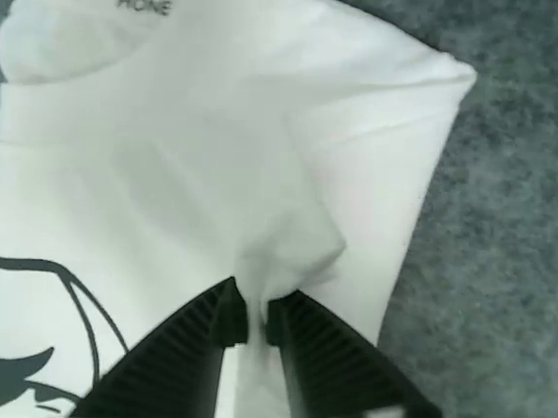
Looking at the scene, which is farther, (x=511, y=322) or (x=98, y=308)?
(x=98, y=308)

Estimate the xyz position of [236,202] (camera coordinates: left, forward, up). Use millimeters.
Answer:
(14, 149, 2)

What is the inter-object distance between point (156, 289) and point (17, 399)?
8.3 cm

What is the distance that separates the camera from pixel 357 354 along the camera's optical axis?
10.4cm

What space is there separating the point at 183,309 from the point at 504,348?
106 mm

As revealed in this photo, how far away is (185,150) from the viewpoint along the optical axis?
149mm

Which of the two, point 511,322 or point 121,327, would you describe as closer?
point 511,322

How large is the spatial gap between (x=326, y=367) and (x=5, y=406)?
157mm

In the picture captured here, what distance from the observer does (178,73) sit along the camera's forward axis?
146 mm

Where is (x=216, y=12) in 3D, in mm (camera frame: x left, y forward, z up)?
(20, 141, 62)

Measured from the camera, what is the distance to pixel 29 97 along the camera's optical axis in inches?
6.13

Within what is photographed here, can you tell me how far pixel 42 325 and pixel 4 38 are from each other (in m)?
0.106

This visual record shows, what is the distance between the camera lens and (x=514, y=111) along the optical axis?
0.433 feet

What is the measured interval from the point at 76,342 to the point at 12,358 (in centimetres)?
3.1

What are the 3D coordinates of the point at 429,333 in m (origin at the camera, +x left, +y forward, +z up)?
(-0.051, 0.150, -0.043)

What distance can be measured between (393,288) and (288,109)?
69mm

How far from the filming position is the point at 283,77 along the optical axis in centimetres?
14.1

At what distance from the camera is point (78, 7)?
14.8 cm

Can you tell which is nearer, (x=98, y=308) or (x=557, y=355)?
(x=557, y=355)

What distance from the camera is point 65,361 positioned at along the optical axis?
0.173 meters

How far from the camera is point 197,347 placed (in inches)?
4.26
